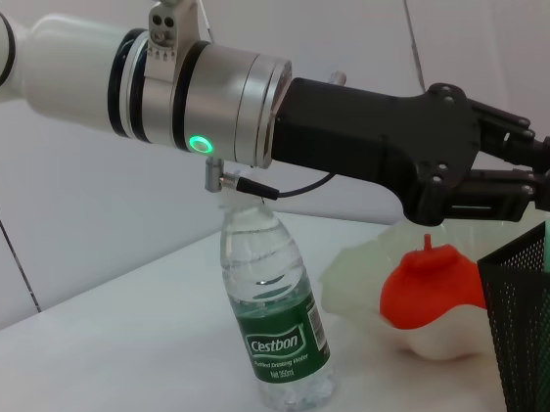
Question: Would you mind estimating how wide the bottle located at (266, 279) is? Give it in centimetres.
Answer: I'd put it at 5.9 centimetres.

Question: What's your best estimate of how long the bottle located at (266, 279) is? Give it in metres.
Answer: My estimate is 0.165 metres.

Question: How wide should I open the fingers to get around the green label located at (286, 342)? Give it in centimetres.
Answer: Looks like 5.6 centimetres.

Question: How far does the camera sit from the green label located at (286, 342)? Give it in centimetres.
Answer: 41.6 centimetres, roughly.

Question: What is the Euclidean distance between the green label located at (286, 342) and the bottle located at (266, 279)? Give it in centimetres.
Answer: Just about 4.7 centimetres.

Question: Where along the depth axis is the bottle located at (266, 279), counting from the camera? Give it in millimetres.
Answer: Roughly 412 millimetres.

